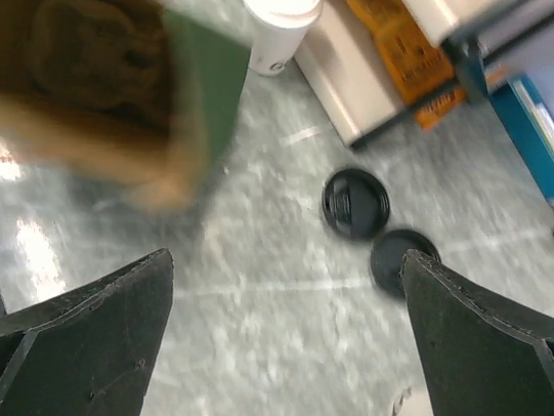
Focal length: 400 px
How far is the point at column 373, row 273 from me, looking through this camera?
~48cm

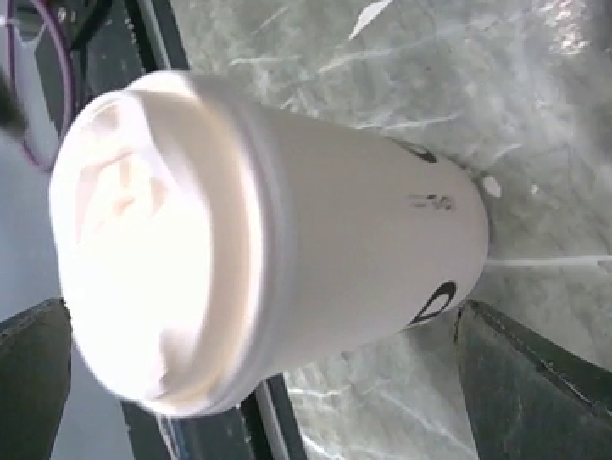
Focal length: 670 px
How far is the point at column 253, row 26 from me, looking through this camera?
~32cm

